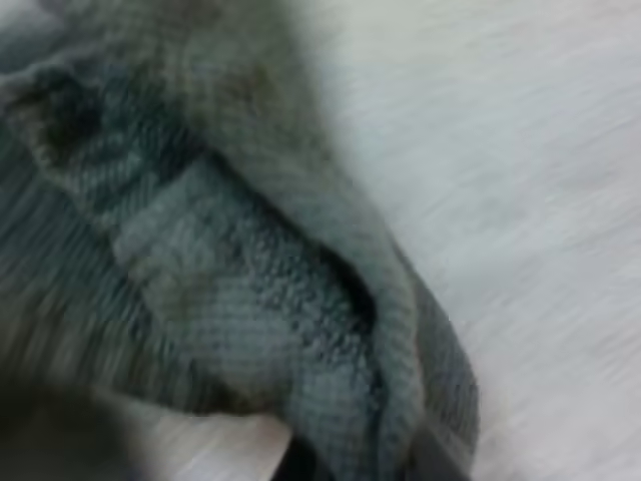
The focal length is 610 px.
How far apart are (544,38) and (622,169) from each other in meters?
0.062

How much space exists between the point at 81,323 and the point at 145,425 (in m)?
0.027

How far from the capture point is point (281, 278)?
4.79 inches

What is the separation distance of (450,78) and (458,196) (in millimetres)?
44

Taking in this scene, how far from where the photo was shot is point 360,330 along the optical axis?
0.113m

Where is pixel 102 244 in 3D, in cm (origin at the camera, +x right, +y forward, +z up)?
(-5.0, 13.4, 0.1)

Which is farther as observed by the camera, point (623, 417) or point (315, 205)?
point (623, 417)

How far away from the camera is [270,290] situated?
121mm

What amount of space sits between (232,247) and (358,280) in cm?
2.8

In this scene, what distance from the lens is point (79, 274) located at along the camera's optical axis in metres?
0.134

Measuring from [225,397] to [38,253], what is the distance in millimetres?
52

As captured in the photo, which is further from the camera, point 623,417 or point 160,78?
point 623,417

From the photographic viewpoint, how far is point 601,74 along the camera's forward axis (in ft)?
0.811

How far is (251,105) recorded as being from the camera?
0.447 ft

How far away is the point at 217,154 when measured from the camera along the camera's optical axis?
132mm

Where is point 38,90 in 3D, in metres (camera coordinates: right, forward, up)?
(-0.063, 0.132, 0.034)

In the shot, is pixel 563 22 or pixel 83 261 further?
pixel 563 22

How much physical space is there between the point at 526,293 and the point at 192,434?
0.495 ft

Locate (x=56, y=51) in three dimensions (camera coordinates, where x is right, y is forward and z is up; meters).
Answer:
(-0.060, 0.134, 0.043)

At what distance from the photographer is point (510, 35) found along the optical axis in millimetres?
236

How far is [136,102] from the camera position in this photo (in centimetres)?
13.3
